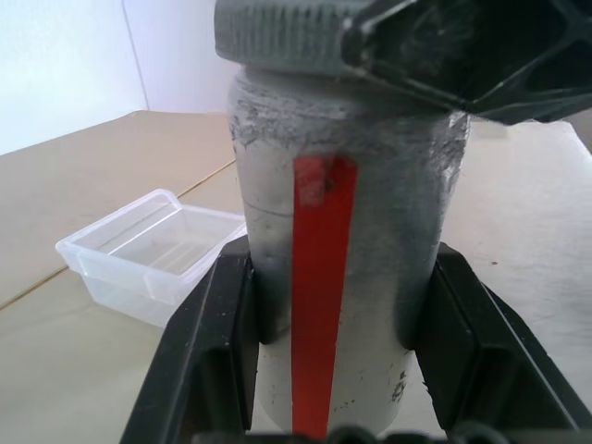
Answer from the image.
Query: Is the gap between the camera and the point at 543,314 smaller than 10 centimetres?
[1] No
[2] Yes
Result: [1] No
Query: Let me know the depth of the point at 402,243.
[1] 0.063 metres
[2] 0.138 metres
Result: [1] 0.063 metres
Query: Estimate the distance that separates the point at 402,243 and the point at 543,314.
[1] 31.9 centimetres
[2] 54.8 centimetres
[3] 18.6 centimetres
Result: [3] 18.6 centimetres
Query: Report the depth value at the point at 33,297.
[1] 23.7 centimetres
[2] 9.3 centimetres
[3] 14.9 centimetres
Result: [1] 23.7 centimetres
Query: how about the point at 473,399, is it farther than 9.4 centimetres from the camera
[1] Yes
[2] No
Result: [2] No
